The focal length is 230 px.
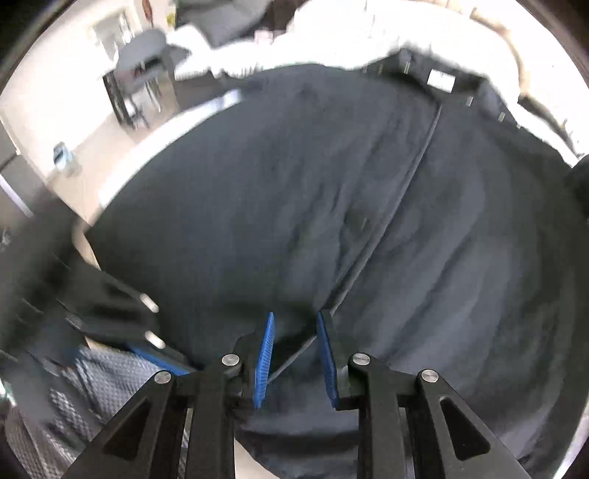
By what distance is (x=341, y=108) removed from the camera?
0.28 meters

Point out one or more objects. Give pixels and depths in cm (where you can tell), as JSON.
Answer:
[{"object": "large dark jacket", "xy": [330, 202], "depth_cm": 19.9}, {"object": "small white label", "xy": [440, 80]}]

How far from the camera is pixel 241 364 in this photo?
0.259 ft

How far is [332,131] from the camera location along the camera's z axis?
0.26 metres

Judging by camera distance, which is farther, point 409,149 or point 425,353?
point 409,149

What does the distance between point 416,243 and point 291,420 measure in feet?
0.54

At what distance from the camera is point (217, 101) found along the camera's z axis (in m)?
0.36

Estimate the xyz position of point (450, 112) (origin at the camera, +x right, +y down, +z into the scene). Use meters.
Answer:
(0.248, -0.232, 0.243)

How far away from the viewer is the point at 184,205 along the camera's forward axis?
0.718 ft

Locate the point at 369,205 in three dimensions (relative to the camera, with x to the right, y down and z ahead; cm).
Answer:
(6.6, -4.6, 19.3)

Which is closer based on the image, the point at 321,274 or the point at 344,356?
the point at 344,356

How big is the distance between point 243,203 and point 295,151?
3.59 inches

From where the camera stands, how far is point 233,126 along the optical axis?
11.49 inches

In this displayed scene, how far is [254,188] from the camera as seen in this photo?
0.22 m

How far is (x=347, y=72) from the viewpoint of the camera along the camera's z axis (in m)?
0.36

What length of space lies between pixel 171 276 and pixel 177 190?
112 mm

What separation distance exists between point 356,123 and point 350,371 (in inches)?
11.67
